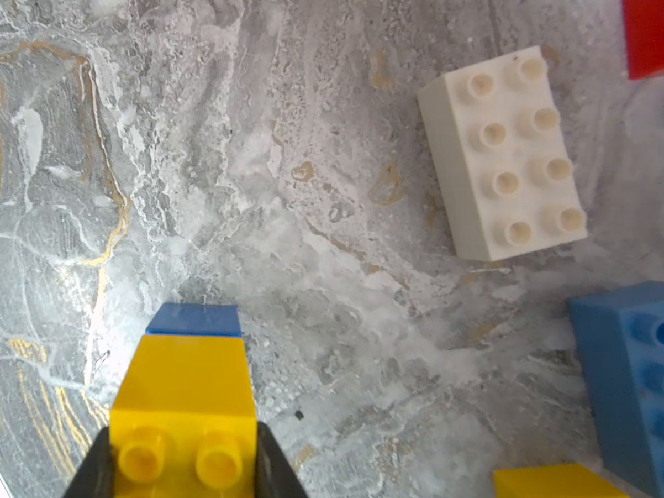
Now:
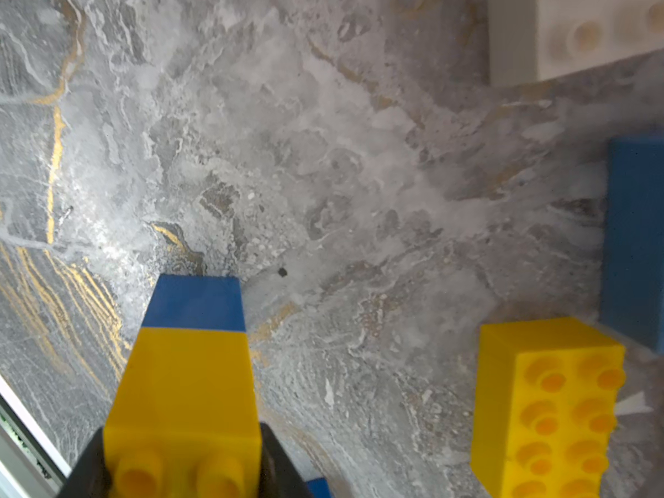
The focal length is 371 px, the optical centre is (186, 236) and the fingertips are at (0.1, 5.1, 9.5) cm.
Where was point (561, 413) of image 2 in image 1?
out of view
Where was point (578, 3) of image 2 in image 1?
[507, 209]
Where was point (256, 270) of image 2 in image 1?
[275, 413]
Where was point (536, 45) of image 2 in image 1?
[483, 233]
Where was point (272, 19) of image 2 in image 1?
[276, 205]
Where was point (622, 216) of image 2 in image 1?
[595, 366]
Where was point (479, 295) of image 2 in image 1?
[486, 440]
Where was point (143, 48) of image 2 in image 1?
[175, 224]
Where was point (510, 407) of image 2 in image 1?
out of view
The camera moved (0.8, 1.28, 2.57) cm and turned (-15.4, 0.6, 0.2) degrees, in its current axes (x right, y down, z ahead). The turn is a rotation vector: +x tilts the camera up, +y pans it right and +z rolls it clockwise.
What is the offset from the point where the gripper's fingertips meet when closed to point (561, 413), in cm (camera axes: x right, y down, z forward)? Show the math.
In image 1: out of view, so can't triangulate
Depth ~ 13.0 cm
Right of the camera ~ 13.2 cm
Down from the camera ~ 5.8 cm
Offset = (right, down, depth) - fingertips = (13.2, 5.8, 13.0) - (0.1, 5.1, 9.5) = (13.1, 0.7, 3.5) cm
Would the fingertips close on that exact spot? no
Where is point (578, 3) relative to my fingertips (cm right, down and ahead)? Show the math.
In image 1: (507, 209)
Lens distortion: small, but non-square pixels can throw off triangulation
Depth ~ 10.0 cm
Right of the camera ~ 10.6 cm
Down from the camera ~ -5.9 cm
Offset = (right, down, depth) - fingertips = (10.6, -5.9, 10.0) - (0.1, 5.1, 9.5) = (10.5, -11.0, 0.5) cm
Would the fingertips close on that exact spot? no
